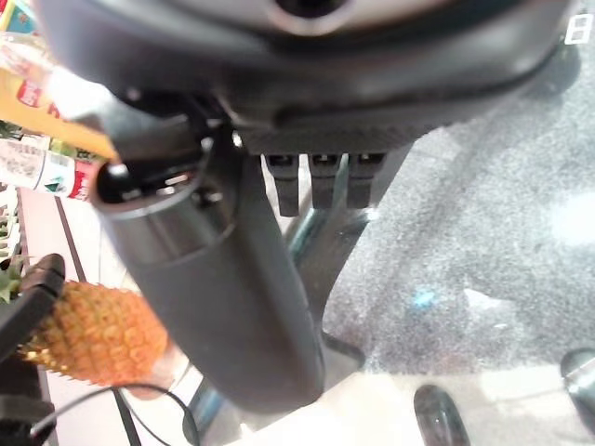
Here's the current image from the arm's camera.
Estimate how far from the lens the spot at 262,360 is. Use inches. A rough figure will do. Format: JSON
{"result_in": 4}
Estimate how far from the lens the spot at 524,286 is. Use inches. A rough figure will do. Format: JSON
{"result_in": 7}
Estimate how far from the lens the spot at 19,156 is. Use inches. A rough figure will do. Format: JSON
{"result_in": 14}
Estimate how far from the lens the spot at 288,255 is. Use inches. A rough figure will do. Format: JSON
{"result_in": 4}
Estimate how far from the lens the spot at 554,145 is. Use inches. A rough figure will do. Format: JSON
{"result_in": 7}
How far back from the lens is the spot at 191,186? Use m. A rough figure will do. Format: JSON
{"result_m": 0.06}
